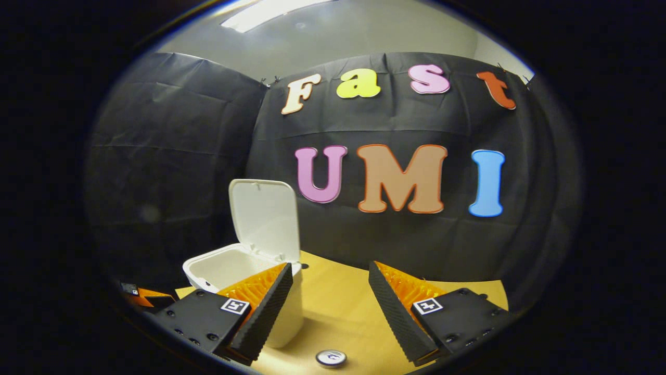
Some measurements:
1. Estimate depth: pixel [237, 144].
I'd estimate 999 millimeters.
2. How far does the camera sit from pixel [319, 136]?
The camera is 780 millimeters from pixel [319, 136].
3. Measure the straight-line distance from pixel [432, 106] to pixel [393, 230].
The distance is about 616 millimeters.
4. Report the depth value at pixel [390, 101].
589 millimeters or so.
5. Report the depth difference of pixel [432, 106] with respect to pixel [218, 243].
About -467 millimeters.
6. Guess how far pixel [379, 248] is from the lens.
It's 680 millimeters away.
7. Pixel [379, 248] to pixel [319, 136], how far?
I'd say 651 millimeters.
